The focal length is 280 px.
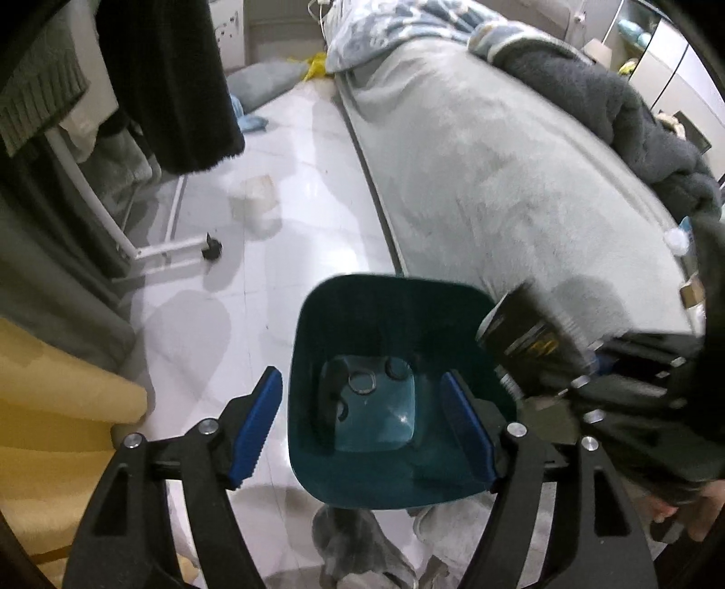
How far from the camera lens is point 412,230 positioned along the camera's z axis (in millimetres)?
457

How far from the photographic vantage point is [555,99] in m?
0.258

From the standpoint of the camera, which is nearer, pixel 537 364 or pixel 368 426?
pixel 537 364

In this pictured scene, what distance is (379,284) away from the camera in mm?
294

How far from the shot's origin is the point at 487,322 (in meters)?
0.173

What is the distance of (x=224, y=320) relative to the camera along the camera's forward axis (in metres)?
0.524

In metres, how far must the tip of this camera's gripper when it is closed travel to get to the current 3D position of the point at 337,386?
0.390

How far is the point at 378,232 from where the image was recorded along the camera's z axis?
0.664 meters

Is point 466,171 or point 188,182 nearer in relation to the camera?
point 466,171

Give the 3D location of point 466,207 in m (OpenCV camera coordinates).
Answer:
(0.129, -0.112, 0.307)

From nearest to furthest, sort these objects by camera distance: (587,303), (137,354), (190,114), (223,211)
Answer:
1. (587,303)
2. (190,114)
3. (137,354)
4. (223,211)

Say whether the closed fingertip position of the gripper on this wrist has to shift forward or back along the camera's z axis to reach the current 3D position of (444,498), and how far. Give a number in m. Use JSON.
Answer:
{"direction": "forward", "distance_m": 0.073}

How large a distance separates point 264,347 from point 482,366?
39.4 centimetres

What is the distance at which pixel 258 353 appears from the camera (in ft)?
1.675

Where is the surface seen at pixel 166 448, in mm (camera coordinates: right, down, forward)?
(-61, 47, 62)

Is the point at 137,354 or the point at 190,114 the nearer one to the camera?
the point at 190,114

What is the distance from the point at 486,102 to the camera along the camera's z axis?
0.261 m

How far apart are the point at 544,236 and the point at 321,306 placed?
9.30 inches

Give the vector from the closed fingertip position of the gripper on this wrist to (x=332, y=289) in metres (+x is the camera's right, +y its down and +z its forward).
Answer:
(-0.028, -0.045, 0.149)

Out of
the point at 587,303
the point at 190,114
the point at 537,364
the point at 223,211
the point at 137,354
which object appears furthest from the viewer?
the point at 223,211

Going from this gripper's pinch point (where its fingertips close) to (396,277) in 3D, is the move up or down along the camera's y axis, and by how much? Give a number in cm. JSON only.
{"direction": "up", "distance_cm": 5.8}

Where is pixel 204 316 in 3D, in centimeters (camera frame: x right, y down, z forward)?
(-32.6, 3.3, 51.9)

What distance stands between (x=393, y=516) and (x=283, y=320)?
456 millimetres

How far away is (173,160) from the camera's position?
28.4 cm

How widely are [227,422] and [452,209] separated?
344 mm

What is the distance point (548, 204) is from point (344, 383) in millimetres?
436

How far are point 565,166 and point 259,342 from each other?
56.0 cm
